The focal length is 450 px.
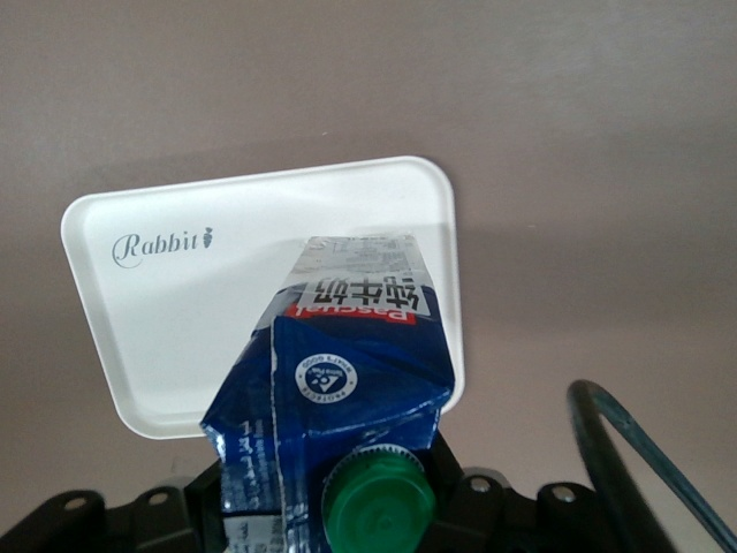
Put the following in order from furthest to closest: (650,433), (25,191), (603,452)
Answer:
(650,433) > (25,191) > (603,452)

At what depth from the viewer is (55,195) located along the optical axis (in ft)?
1.122

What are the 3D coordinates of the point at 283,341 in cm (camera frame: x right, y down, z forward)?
(-2.4, 1.7, 12.1)

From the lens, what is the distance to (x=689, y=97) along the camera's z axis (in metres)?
0.317

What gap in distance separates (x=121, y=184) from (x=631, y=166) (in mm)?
387

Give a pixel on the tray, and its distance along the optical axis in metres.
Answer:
(174, 335), 0.368 metres

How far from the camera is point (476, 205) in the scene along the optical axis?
0.343 meters

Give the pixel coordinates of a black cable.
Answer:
[609,461]

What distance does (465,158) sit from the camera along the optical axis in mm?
333

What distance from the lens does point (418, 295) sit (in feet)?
0.525

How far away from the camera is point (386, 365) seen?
4.57 inches

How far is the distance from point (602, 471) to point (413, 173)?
0.855 feet

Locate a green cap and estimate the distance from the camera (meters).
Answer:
(378,497), 0.101 meters

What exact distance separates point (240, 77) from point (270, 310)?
9.51 inches

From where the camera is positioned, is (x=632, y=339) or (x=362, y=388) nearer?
(x=362, y=388)

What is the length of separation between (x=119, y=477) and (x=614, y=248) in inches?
18.95

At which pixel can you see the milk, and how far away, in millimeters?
[335, 369], 114 millimeters

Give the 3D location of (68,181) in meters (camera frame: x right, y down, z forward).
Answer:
(-0.233, -0.074, 0.339)

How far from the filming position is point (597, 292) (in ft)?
1.186

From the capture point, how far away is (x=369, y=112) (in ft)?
1.067

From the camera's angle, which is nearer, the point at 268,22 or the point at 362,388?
the point at 362,388
